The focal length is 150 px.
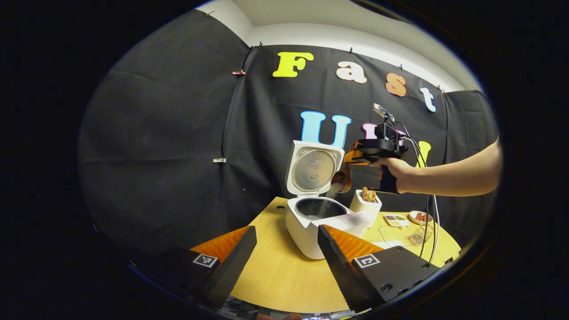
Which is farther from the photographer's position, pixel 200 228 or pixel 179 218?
pixel 200 228

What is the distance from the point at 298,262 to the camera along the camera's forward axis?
1.160ft

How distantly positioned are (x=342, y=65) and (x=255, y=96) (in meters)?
0.689

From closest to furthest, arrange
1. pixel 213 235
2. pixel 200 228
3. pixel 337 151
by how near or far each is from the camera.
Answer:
pixel 337 151
pixel 200 228
pixel 213 235

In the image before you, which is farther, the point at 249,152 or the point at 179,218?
the point at 249,152

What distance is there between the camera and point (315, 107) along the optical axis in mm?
835

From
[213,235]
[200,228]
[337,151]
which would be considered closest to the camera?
[337,151]

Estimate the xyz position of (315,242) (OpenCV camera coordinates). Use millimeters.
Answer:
(89, 268, 347)

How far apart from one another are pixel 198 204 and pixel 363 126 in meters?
1.185

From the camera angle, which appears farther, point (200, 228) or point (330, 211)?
point (200, 228)

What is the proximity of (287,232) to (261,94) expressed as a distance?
935 mm

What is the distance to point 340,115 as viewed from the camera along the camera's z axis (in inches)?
32.24

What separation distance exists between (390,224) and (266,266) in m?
0.672

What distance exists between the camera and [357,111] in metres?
0.798

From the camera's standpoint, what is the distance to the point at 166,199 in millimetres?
497

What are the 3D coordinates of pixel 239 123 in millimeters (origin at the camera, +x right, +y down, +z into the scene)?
(-311, -291, 897)

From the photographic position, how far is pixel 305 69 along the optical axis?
2.615ft

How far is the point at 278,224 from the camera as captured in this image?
58.9 cm

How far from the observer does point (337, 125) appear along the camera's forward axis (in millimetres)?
829

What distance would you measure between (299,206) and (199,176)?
1.960 feet

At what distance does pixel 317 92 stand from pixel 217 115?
0.665 meters

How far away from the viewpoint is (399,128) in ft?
2.407

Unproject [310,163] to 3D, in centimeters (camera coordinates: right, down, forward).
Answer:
(10.1, 1.0, 55.1)
